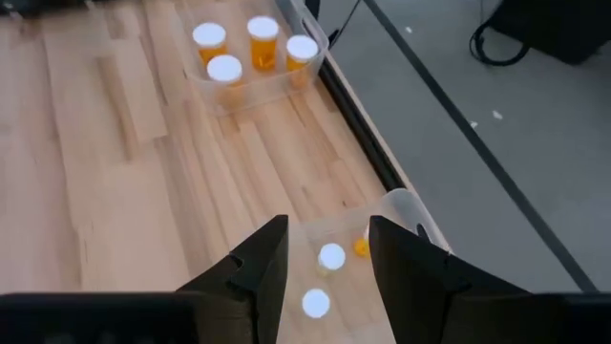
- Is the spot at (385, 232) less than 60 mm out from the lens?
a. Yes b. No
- b.
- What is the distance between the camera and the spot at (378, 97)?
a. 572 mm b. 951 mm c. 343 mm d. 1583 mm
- d.
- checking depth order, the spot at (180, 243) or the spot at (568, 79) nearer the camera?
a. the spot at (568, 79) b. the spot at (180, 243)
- b.
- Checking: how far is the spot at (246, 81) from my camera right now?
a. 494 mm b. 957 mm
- a.
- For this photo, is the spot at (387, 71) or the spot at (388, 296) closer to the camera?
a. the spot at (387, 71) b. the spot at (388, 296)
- b.
